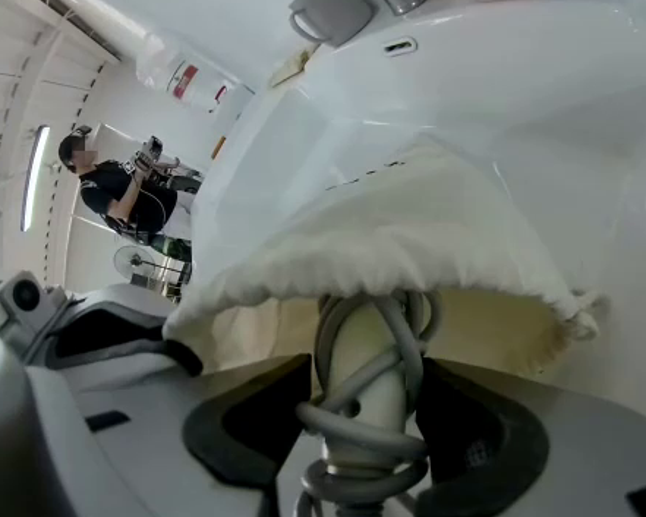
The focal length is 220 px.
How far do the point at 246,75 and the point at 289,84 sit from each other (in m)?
0.755

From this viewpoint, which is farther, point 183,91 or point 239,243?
point 183,91

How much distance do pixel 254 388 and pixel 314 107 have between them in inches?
20.66

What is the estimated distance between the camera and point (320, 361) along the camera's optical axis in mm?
88

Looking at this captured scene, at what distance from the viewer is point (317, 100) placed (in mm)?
411

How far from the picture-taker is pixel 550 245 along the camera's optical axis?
0.402ft

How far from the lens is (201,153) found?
3208 mm

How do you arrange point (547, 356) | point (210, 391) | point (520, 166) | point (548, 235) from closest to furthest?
point (210, 391) → point (547, 356) → point (548, 235) → point (520, 166)

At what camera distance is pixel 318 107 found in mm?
430

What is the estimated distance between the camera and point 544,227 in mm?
129

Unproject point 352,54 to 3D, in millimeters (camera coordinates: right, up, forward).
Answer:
(29, 288, 243)

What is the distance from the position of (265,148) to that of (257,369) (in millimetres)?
475

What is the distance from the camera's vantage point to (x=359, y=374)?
0.070 meters

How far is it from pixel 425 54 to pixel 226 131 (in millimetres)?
1382

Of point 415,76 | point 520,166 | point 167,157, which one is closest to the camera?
point 520,166

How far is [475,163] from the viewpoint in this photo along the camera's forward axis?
194 millimetres

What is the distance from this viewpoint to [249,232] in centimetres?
42.0

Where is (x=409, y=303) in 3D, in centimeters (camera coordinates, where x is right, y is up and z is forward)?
(3.7, -2.0, 8.9)

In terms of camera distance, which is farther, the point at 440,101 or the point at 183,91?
the point at 183,91

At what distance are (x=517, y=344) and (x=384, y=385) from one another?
0.453 feet

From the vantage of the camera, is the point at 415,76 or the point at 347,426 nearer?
the point at 347,426

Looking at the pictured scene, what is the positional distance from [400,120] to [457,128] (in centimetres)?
10.2

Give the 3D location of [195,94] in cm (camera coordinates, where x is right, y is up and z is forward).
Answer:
(-76.5, 91.5, 103.5)
